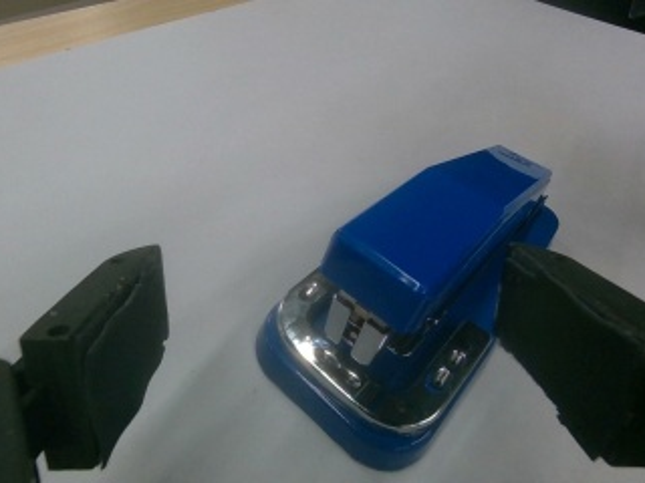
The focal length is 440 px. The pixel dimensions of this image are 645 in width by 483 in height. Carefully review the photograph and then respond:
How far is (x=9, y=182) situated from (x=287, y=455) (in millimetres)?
147

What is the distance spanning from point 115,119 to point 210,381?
0.14 m

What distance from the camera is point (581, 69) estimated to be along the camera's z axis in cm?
33.3

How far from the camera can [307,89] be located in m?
0.25

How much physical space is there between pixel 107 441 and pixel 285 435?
61mm

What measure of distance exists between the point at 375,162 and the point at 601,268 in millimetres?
105

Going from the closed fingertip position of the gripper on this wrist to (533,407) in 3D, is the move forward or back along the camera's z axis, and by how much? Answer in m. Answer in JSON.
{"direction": "forward", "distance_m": 0.025}

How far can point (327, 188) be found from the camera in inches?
7.61

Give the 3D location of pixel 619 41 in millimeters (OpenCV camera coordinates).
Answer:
(251, -170, 390)

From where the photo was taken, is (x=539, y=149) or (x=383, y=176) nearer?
(x=383, y=176)

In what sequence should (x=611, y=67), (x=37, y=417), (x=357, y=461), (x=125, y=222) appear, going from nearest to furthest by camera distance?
(x=37, y=417) < (x=357, y=461) < (x=125, y=222) < (x=611, y=67)

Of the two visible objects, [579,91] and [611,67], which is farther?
[611,67]

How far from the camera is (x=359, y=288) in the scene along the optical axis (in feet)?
0.31

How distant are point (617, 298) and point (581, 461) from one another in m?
0.08

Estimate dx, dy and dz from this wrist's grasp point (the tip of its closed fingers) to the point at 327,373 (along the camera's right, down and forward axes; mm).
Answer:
(1, 27, 2)

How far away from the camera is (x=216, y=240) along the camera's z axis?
16.1cm

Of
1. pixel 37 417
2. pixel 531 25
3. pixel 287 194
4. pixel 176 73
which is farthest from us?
pixel 531 25

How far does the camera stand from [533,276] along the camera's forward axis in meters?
0.09

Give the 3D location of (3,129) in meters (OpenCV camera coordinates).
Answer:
(-0.141, -0.050, 0.182)

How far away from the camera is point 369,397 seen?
0.11m

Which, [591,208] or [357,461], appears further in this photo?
[591,208]

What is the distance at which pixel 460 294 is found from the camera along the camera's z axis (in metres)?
0.14

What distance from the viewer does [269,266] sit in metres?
0.16

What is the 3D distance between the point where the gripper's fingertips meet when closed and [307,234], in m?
0.06

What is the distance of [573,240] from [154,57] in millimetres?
237

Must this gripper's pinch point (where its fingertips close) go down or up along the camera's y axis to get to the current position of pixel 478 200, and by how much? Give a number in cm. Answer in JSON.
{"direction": "up", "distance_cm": 1.8}

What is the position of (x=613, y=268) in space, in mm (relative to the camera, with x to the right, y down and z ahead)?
(120, 11, 189)
